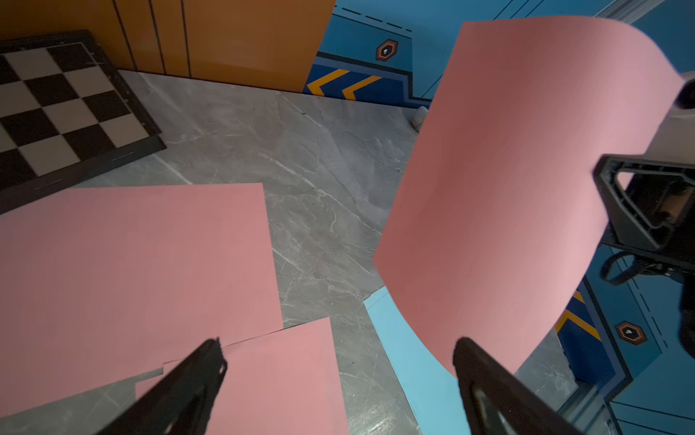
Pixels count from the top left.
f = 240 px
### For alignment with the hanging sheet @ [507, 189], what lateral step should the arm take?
Something like 136 mm to the right.

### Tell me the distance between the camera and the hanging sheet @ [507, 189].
I'd say 197 mm.

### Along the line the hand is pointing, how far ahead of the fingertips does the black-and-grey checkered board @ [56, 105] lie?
It's 237 mm.

